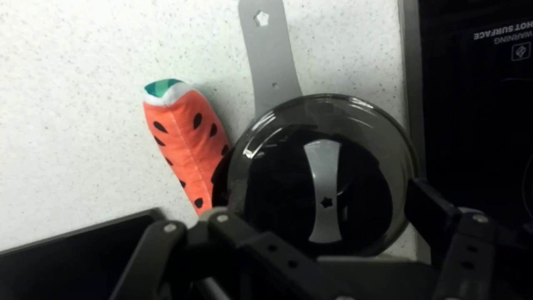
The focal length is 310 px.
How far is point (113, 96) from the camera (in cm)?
25.6
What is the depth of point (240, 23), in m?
0.218
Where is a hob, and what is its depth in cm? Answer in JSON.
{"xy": [471, 121], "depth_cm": 22.5}
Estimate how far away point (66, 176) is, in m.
0.301
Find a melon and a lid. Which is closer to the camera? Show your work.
Melon: pixel (185, 144), depth ≈ 20.5 cm
Lid: pixel (324, 178), depth ≈ 16.0 cm
Comparison: 16.0 < 20.5
Closer to the camera: lid
